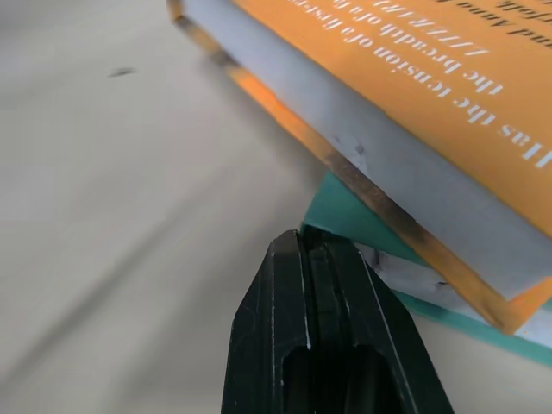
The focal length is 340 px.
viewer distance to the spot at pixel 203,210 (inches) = 5.2
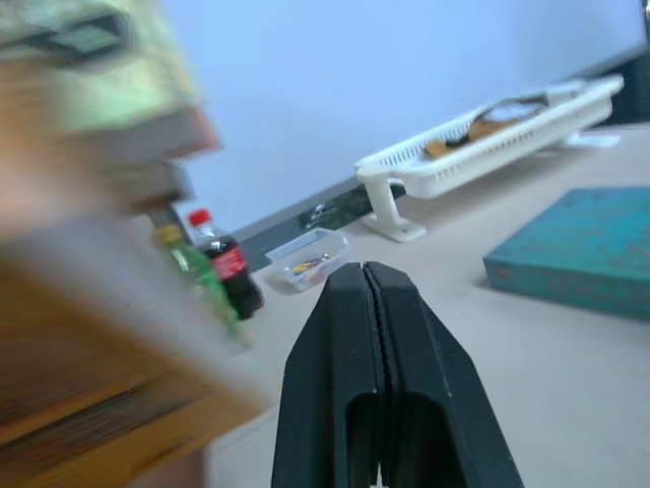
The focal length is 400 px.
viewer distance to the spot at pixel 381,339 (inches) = 2.7
